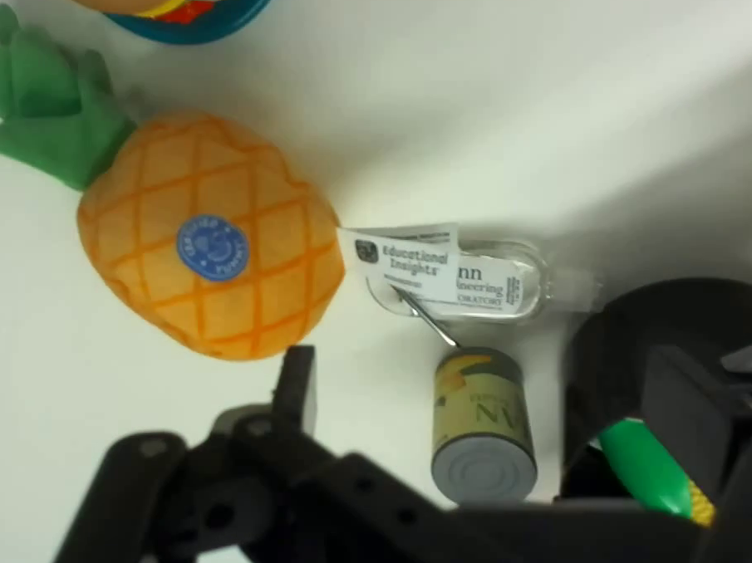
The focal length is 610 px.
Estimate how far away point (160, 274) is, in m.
0.20
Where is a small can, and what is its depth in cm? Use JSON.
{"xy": [481, 419], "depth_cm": 25.4}
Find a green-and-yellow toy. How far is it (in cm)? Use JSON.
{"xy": [647, 469], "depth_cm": 25.5}
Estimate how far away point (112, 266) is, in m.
0.21
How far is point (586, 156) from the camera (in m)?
0.25
